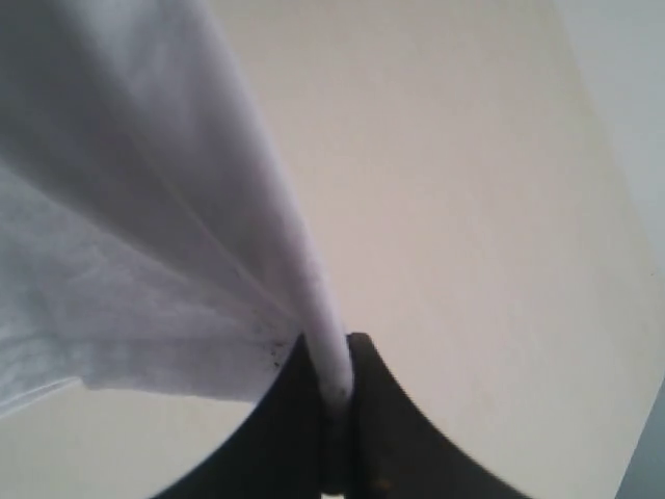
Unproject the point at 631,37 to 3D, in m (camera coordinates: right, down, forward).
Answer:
(0.289, -0.184, 0.497)

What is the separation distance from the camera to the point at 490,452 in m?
0.401

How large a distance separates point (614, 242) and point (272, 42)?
0.442m

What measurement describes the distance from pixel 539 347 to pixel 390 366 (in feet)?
0.589

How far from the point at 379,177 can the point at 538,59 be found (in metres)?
0.257

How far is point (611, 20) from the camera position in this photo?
19.73 inches

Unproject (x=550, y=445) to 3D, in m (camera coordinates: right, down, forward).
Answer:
(0.190, 0.187, 0.449)

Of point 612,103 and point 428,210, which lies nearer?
point 428,210

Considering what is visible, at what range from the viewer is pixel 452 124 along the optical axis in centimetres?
41.5

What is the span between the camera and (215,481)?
2.48 inches

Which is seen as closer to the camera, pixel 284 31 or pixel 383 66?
pixel 284 31

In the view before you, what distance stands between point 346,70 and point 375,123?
41 mm

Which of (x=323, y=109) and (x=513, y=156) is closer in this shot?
(x=323, y=109)

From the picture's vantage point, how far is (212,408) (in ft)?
0.875

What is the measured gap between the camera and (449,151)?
1.344 ft

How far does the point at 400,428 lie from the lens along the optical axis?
0.255ft

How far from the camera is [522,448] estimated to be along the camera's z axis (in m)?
0.424

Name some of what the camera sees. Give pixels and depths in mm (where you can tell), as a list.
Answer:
- table (446, 207): 400 mm
- T-shirt (157, 240)
